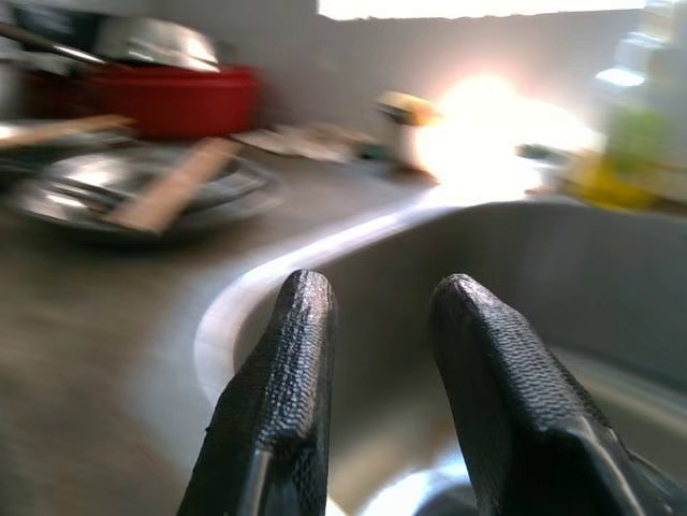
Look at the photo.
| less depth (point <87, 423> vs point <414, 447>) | point <87, 423> |
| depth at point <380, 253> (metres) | 0.376 |
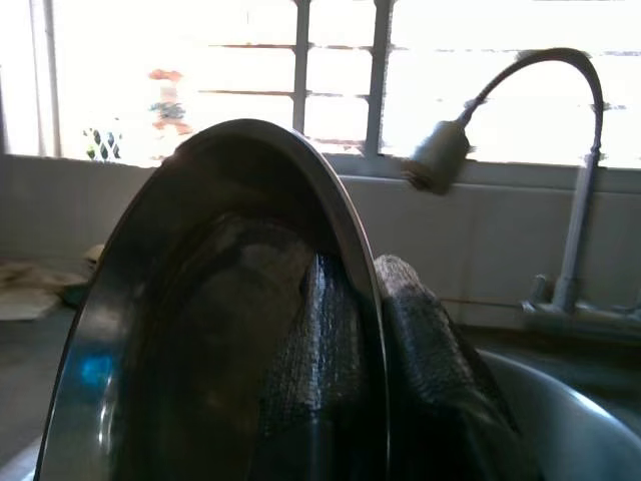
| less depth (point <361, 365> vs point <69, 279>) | point <361, 365> |
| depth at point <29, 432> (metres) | 0.303 |
